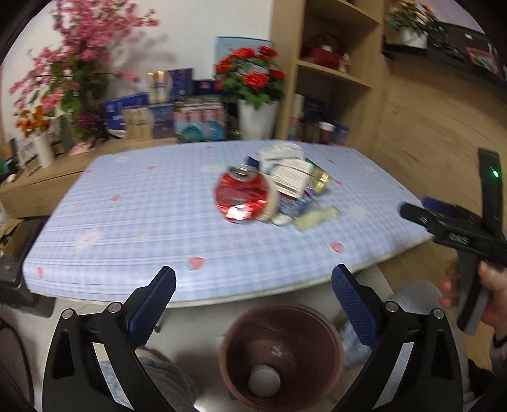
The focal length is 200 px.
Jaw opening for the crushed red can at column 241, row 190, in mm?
It measures about 92 mm.
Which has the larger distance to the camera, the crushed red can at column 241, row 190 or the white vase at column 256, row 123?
The white vase sits farther back.
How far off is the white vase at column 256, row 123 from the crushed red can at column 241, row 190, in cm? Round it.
51 cm
